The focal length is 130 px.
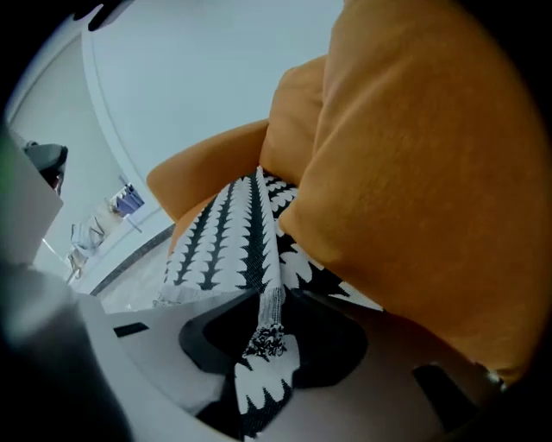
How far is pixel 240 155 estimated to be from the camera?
0.42m

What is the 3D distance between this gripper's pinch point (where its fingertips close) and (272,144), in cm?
35.6

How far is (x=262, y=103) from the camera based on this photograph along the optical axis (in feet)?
2.21

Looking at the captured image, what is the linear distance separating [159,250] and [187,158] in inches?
41.28

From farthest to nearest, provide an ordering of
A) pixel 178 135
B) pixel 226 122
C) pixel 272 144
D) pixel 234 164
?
pixel 226 122
pixel 178 135
pixel 234 164
pixel 272 144

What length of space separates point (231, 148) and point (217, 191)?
157 millimetres

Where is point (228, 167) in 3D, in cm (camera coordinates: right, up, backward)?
(-16.8, 18.4, -41.7)

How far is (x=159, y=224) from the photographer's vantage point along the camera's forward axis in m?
0.94

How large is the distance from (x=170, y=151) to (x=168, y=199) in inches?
29.00

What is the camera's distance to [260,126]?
1.346ft

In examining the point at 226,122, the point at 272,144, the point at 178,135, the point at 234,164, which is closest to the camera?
the point at 272,144

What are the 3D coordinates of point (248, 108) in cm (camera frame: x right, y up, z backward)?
(-21.2, 85.6, -79.6)

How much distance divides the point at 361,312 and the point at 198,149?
51.2 centimetres

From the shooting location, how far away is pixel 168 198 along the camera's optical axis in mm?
361

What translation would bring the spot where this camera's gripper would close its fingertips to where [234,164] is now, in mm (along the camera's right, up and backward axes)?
(-142, 251, -315)

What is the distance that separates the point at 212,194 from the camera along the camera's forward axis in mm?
429

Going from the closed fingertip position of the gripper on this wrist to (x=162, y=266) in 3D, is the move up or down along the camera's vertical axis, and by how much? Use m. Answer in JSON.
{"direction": "down", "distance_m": 0.285}

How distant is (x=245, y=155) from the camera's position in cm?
42.5

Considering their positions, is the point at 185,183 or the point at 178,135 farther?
the point at 178,135

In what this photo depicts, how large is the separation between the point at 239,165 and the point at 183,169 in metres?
0.19

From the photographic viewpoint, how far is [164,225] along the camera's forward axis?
0.97m

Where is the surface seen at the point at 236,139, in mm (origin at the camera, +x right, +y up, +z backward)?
(-136, 277, -390)

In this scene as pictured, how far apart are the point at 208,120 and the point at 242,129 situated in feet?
2.38

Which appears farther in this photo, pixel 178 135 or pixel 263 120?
pixel 178 135

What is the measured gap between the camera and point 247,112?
0.83m

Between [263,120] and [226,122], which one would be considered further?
[226,122]
